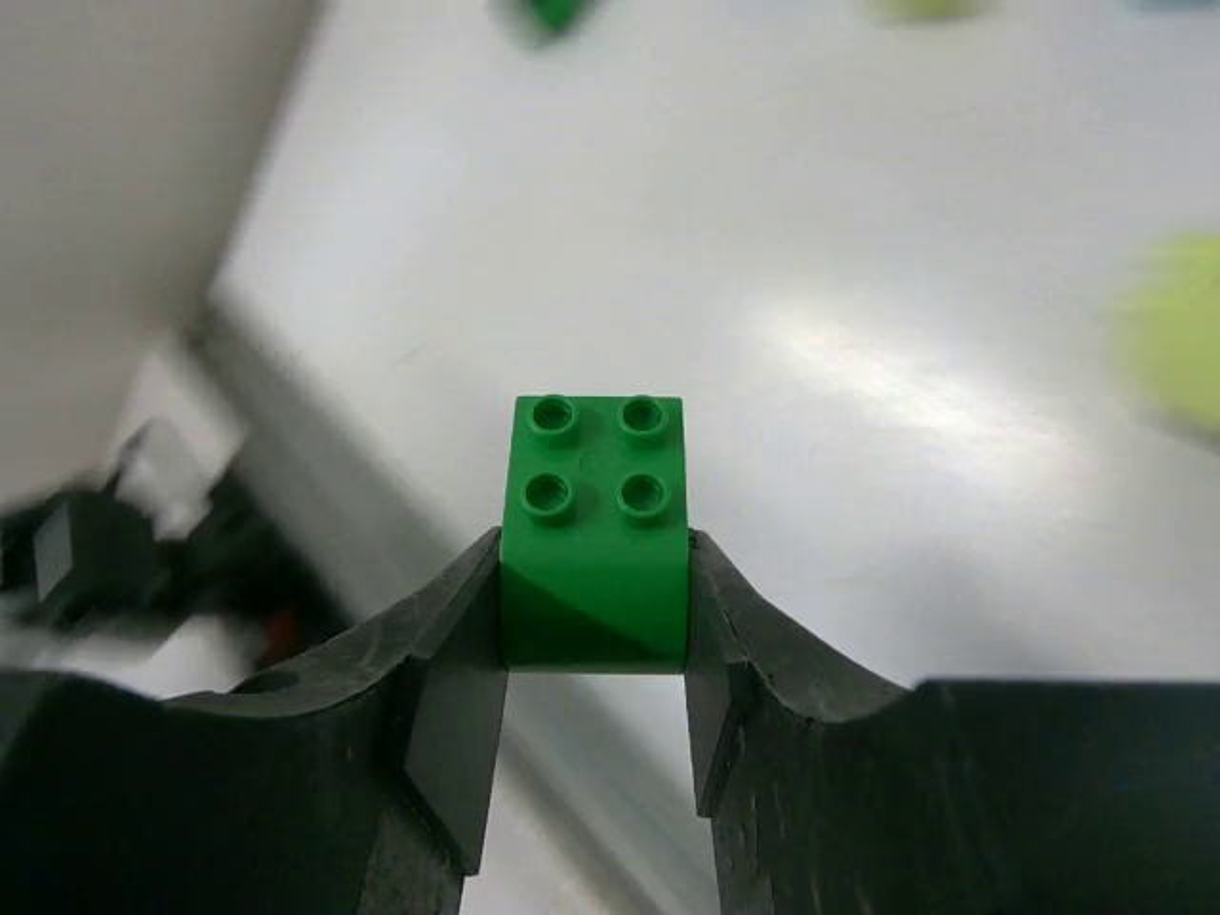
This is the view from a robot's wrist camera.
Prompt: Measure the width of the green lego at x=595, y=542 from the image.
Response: It's about 32 mm across.

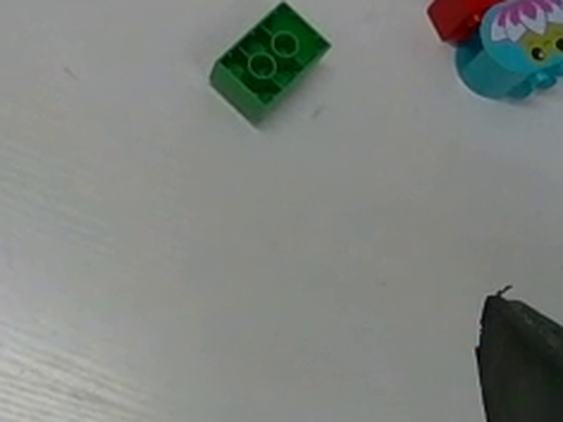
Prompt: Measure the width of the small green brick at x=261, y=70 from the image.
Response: It's about 32 mm across.

